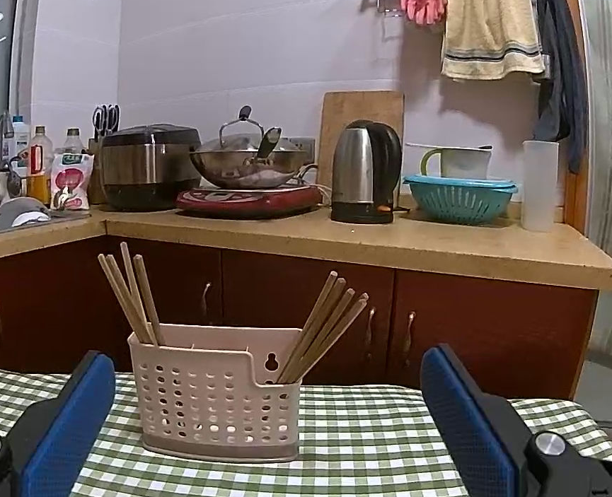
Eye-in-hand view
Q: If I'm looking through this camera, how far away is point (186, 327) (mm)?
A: about 479 millimeters
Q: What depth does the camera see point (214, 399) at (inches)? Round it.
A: about 17 inches
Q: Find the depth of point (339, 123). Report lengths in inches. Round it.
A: about 51 inches
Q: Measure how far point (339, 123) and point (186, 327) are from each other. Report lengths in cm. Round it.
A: about 97 centimeters
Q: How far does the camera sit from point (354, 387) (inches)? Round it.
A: about 26 inches
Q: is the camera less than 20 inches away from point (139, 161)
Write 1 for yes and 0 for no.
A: 0
